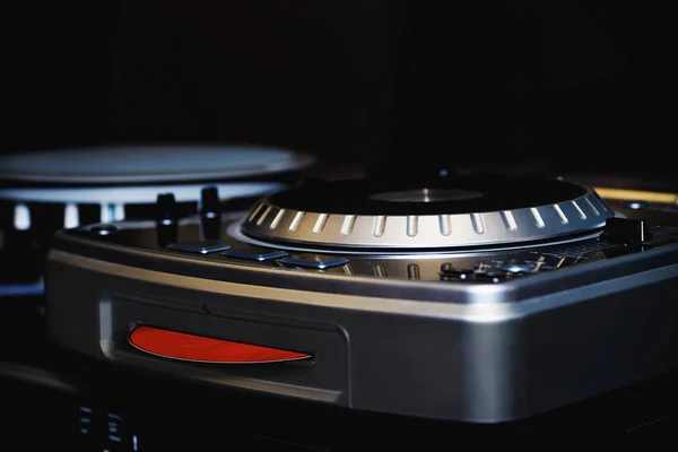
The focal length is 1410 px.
How far are the silver turntable platter @ <427, 214> and the row of buttons @ <258, 253> from each other? A rough figure will do. Write numbers in words.

Eight centimetres

How far are the cd slot @ <226, 347> and the rectangular button @ <314, 261> from each other? A rough figure will do. Write numbers in words.

Seven centimetres

Along whichever side is longest, how long is the silver turntable platter @ <427, 214>? A rough figure will do. Write numbers in words.

Eighteen centimetres

